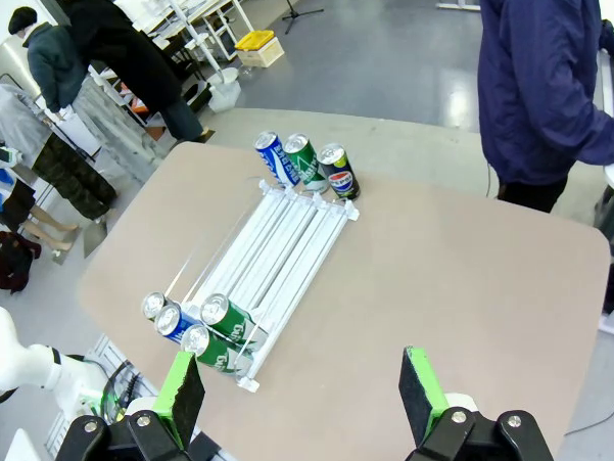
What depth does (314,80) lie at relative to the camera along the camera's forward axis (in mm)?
2714

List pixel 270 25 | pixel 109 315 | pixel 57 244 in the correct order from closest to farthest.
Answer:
pixel 109 315 → pixel 57 244 → pixel 270 25

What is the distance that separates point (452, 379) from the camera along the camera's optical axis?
0.475 metres

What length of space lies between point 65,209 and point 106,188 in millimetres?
1126

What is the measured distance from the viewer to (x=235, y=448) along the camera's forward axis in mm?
529

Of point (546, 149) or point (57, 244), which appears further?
point (57, 244)

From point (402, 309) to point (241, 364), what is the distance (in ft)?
0.891

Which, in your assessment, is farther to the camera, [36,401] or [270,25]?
[270,25]

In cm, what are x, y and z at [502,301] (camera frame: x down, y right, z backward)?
(10.7, 30.0, -50.7)

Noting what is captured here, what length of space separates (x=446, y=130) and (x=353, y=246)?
1.586 metres

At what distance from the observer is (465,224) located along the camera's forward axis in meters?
0.601

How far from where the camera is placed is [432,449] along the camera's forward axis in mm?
78

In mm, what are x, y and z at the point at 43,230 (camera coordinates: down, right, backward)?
(-12, -2253, -2600)

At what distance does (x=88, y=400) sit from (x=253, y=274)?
0.615 metres

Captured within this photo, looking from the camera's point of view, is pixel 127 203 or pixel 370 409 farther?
pixel 127 203

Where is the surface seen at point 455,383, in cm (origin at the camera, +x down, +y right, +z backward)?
(21.9, 21.2, -46.9)

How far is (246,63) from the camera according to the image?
3.234 m

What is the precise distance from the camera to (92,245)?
2.624 meters

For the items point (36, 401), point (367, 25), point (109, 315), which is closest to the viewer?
point (109, 315)

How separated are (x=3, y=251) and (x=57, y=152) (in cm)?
170.2

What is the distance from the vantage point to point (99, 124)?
1883mm

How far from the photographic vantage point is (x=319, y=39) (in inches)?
122.94

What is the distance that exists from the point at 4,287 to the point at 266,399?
3779 millimetres
